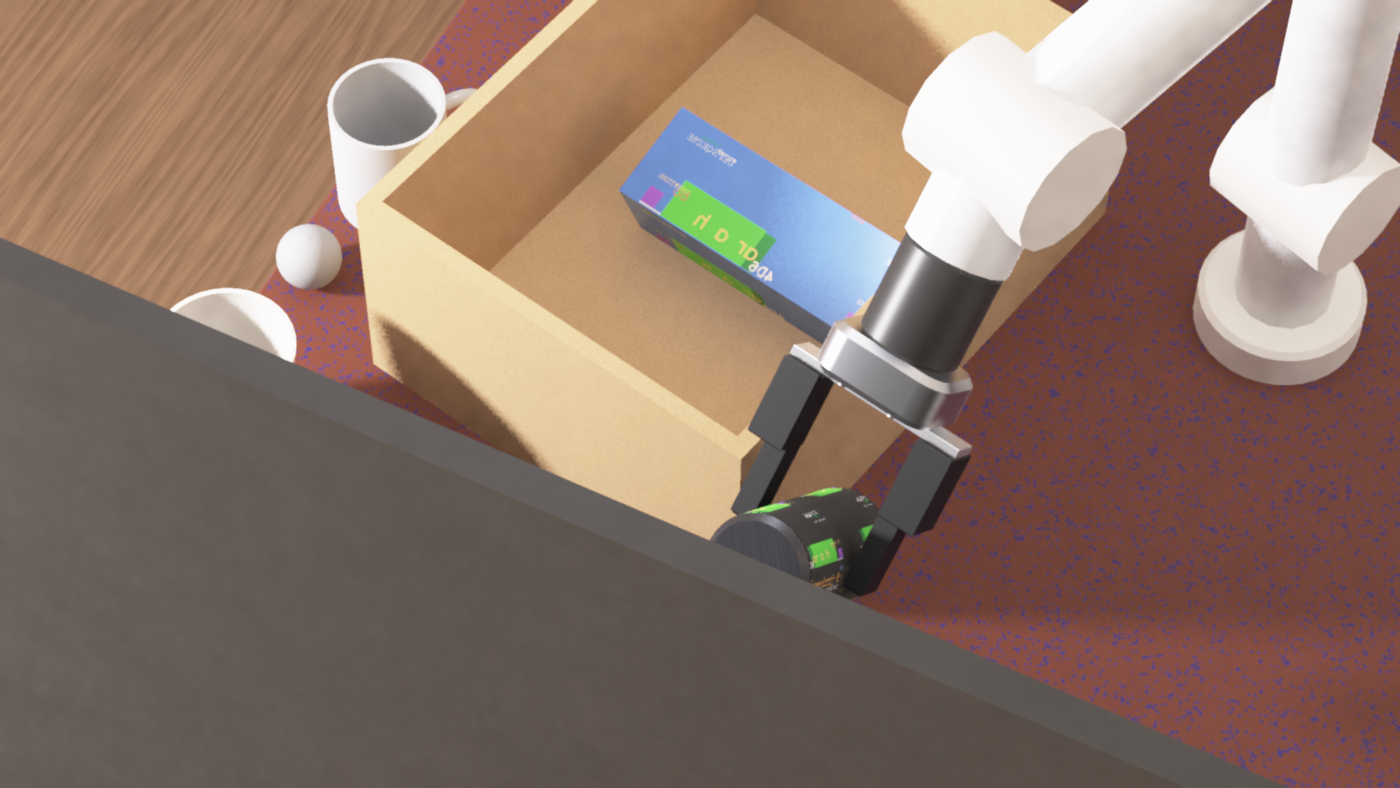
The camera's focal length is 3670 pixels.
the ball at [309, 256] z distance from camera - 2.4 m
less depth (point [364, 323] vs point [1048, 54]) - point [1048, 54]
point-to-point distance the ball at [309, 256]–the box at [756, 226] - 0.3 m
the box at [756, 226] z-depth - 2.4 m
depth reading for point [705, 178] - 2.4 m
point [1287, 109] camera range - 2.2 m
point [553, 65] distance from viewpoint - 2.3 m
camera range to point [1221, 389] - 2.4 m
